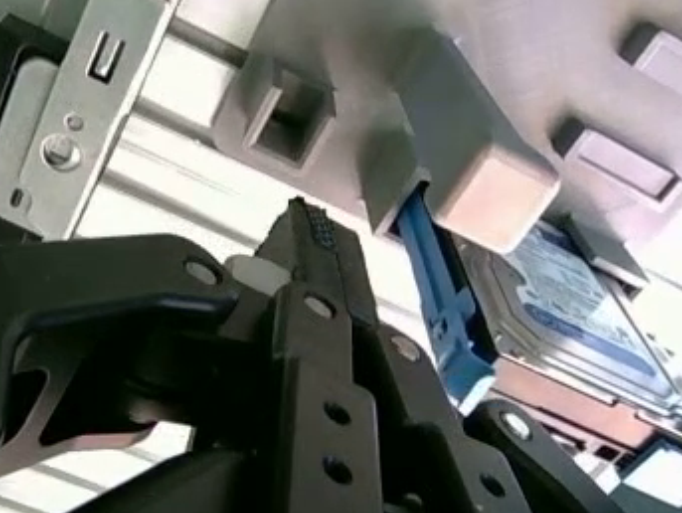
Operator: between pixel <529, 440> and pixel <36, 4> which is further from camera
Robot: pixel <36, 4>
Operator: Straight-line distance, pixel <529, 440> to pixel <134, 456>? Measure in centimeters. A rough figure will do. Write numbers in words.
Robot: thirty-eight centimetres
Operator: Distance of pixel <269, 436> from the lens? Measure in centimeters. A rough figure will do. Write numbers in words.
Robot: nine centimetres
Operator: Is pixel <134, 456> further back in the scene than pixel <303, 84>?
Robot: yep
